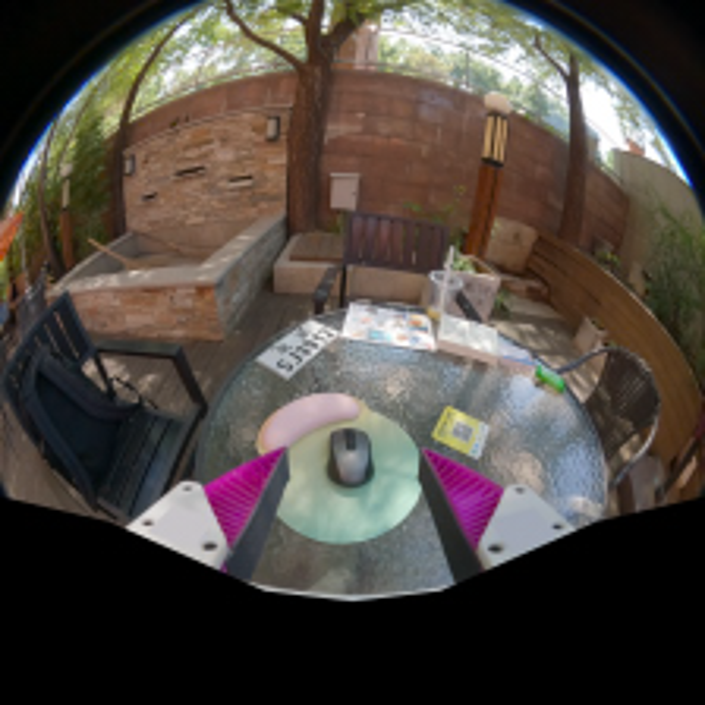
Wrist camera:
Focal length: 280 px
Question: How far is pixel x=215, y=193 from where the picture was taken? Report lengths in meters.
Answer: Looks like 2.63 metres.

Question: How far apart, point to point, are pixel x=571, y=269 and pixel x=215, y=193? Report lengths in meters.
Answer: Somewhere around 4.34 metres.

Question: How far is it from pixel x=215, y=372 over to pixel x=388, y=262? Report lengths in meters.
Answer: I'd say 1.14 metres.

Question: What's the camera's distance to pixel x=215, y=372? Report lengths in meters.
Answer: Roughly 1.48 metres.

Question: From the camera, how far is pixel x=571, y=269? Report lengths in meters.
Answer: The camera is 2.33 metres from pixel x=571, y=269.

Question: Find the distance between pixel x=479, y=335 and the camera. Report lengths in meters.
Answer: Close to 0.61 metres.

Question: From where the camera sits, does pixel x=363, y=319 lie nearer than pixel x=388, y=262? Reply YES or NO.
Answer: YES

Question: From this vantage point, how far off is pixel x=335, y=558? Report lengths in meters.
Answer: That's 0.26 metres.

